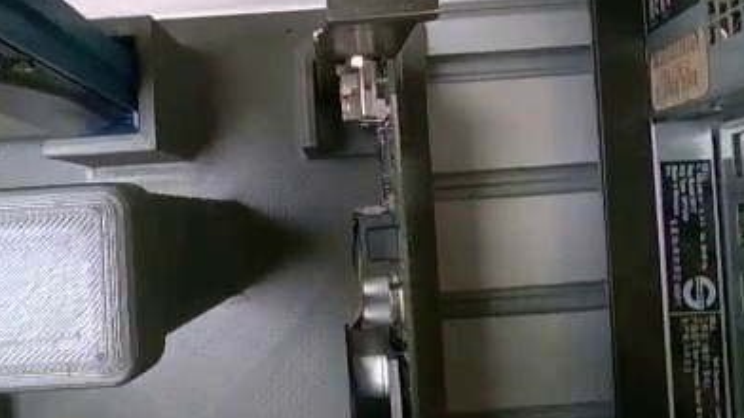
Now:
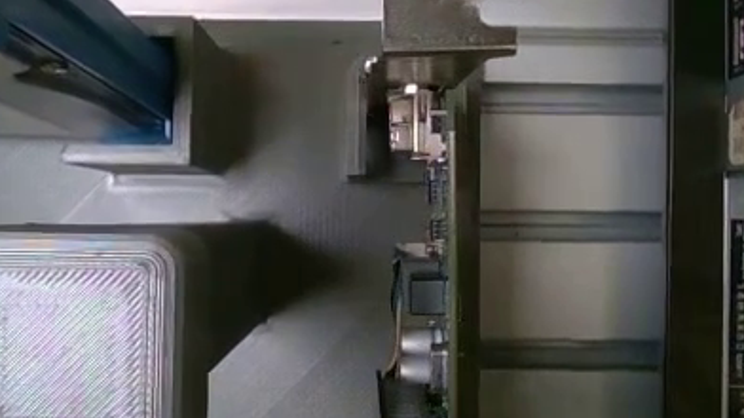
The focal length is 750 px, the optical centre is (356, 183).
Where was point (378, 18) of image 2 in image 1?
[322, 0]
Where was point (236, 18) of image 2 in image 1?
[194, 15]
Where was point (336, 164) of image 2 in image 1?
[294, 141]
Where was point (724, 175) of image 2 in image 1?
[650, 122]
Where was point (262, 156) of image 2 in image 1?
[227, 141]
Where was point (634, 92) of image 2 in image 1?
[566, 53]
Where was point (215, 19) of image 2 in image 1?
[174, 18]
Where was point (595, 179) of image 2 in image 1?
[536, 137]
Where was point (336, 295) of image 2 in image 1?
[306, 262]
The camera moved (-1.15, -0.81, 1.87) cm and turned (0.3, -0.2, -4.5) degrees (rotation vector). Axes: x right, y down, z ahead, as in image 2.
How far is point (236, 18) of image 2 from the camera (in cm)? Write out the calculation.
Match in image 1: (194, 15)
Lens distortion: small
Corrected for the turn = (194, 15) rotated by (-0.3, 0.2, 4.5) degrees = (210, 7)
Disparity in x = 210 - 236 = -26 px
Pixels from centre = 210 - 356 = -146 px
Depth = (focal length * move right - pixels from centre * move ahead) / disparity = (750 * (-1.15) - (-146) * 1.87) / (-26) = (-862.5 - (-273.02)) / (-26) = -589.48 / (-26) = 22.7 cm
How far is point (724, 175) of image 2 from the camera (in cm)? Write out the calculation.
Match in image 1: (650, 122)
Lens distortion: small
Corrected for the turn = (650, 122) rotated by (-0.3, 0.2, 4.5) degrees = (657, 149)
Disparity in x = 657 - 724 = -67 px
Pixels from centre = 657 - 356 = 301 px
Depth = (focal length * move right - pixels from centre * move ahead) / disparity = (750 * (-1.15) - 301 * 1.87) / (-67) = (-862.5 - 562.87) / (-67) = -1425.37 / (-67) = 21.3 cm
